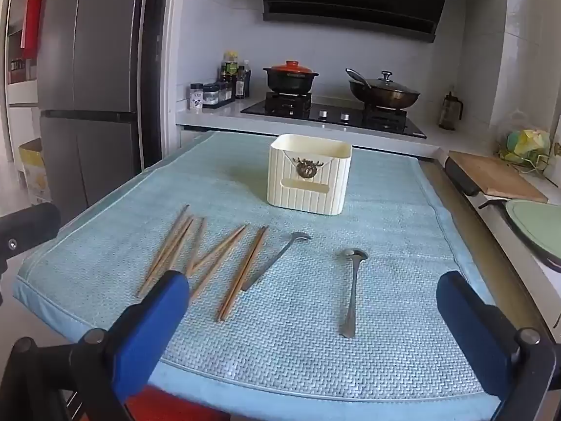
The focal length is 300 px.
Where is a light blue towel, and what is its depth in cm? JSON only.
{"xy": [279, 362], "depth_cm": 29.3}
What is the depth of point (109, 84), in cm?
103.4
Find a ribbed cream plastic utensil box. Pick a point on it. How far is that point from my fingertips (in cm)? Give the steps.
Where the fingertips would meet: pixel (314, 265), depth ≈ 12.9 cm
Ribbed cream plastic utensil box: pixel (306, 169), depth ≈ 58.4 cm
Forward = object depth − fingertip depth = 58.4 − 12.9 = 45.5 cm
Right of the fingertips ≈ -1.1 cm
Down from the fingertips ≈ -6.2 cm
Total distance = √(forward² + right² + down²) = √(45.5² + (-1.1)² + (-6.2)²) = 45.9 cm
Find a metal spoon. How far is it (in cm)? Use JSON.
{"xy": [358, 255], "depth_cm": 49.8}
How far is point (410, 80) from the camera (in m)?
1.492
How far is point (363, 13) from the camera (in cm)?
128.8
